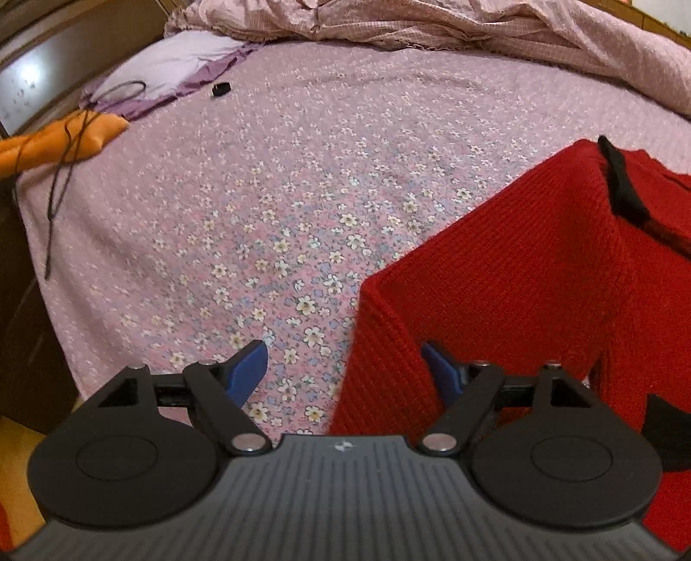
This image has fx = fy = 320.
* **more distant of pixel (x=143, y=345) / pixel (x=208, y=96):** pixel (x=208, y=96)
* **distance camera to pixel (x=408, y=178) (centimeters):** 24.7
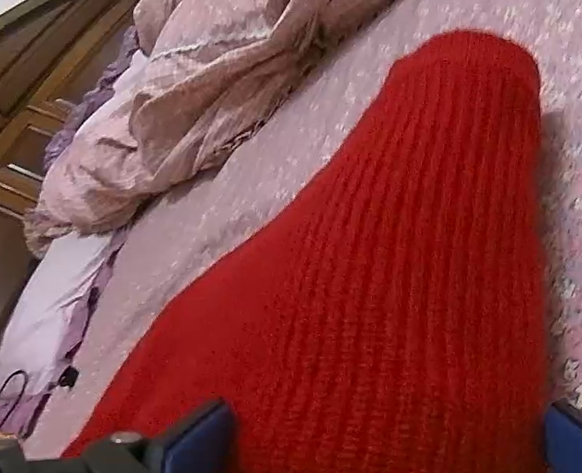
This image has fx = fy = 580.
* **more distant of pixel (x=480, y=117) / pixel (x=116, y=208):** pixel (x=116, y=208)
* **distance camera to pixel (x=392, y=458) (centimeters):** 12.0
